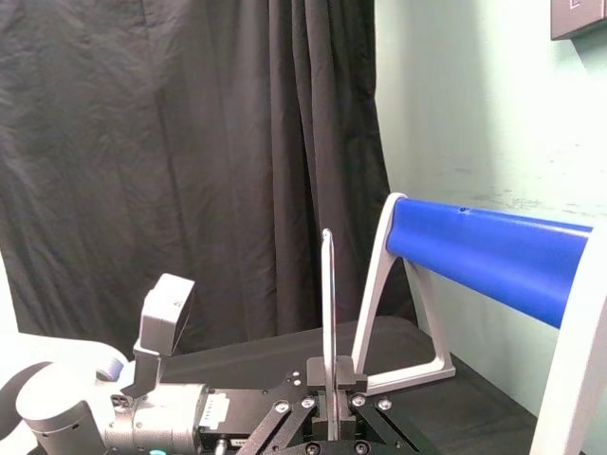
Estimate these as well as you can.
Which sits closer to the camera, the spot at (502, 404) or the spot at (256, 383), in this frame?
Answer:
the spot at (502, 404)
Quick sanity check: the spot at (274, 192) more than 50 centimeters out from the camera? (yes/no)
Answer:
yes
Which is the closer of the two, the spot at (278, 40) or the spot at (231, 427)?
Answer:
the spot at (231, 427)
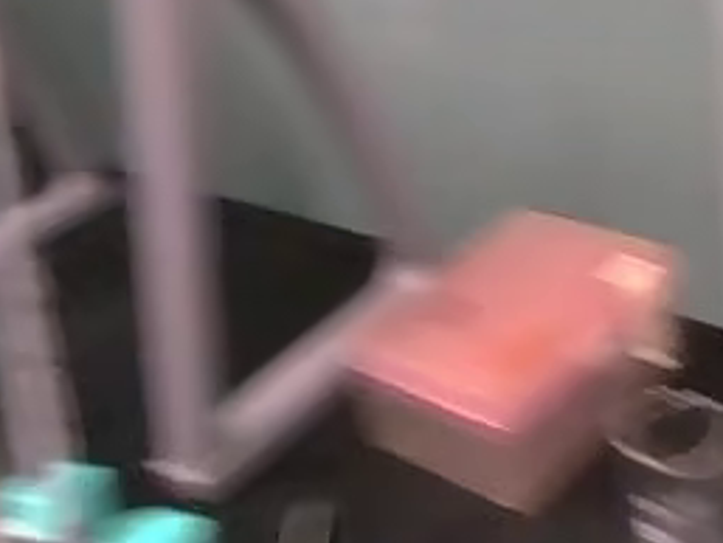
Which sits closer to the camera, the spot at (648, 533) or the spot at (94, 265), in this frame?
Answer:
the spot at (648, 533)
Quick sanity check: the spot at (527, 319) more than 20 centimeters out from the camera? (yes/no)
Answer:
yes
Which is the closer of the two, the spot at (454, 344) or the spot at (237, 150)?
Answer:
the spot at (454, 344)
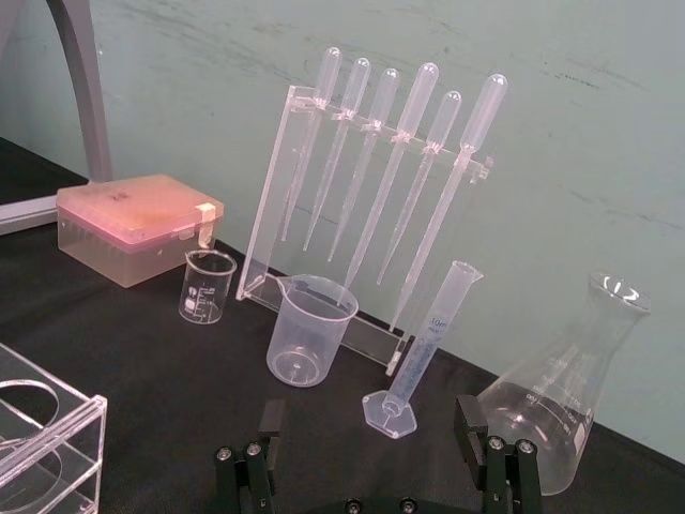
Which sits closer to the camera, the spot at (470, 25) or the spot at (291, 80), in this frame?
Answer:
the spot at (470, 25)
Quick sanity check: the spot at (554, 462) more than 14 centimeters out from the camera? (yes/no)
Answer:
yes
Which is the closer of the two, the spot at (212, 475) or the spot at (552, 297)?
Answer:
the spot at (212, 475)
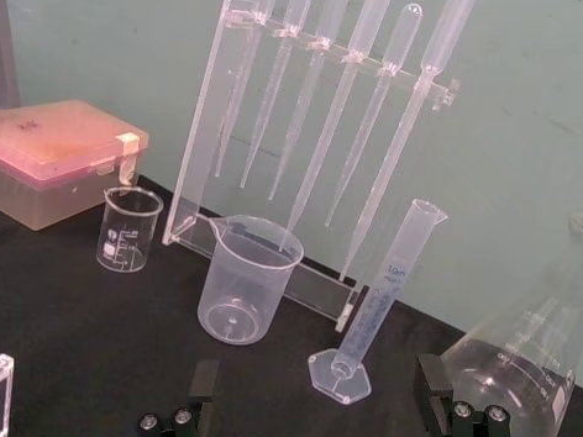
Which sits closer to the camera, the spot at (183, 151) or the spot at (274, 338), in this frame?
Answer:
the spot at (274, 338)
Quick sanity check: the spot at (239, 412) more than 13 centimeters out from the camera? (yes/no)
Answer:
yes
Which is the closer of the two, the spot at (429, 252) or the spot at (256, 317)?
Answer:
the spot at (256, 317)
